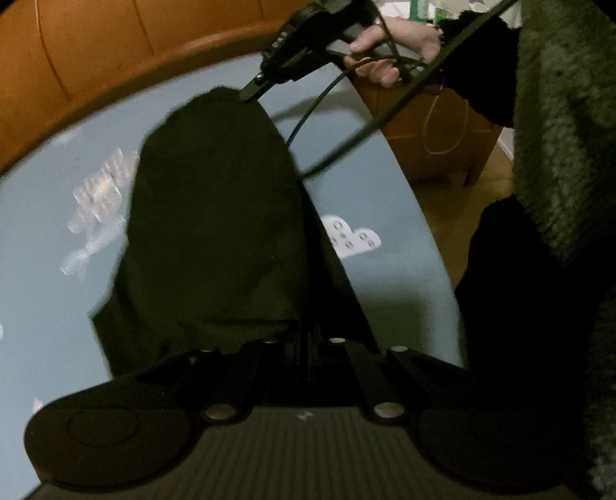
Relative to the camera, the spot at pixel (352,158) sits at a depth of 350 millimeters.
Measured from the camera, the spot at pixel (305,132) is 376 millimeters away.
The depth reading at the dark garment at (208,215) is 297 millimeters.
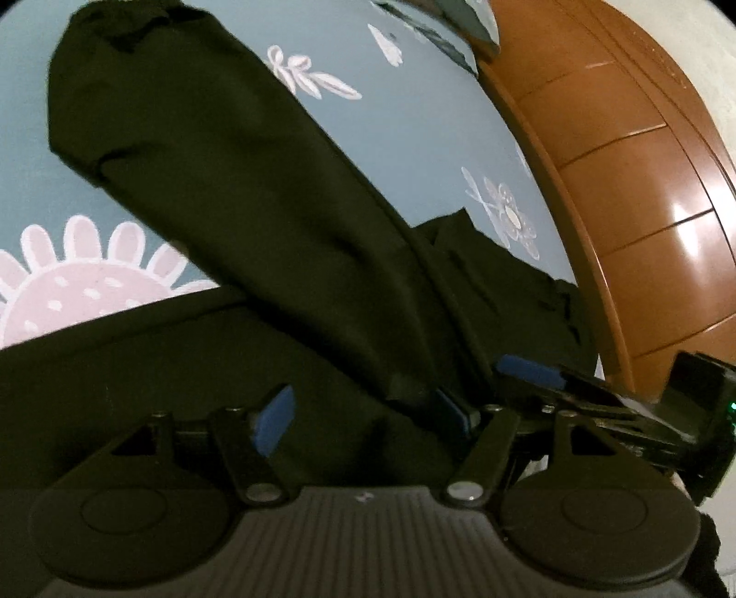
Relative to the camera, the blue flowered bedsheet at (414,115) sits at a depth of 407 millimeters.
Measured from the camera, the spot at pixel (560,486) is 57 millimeters away.
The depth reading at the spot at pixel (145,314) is 132 millimeters.
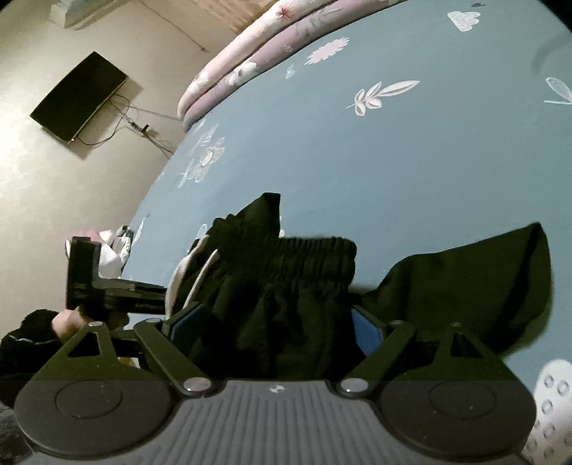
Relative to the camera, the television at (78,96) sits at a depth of 1299 millimeters.
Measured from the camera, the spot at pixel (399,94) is 300 millimeters away.
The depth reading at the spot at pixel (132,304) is 269 millimeters.
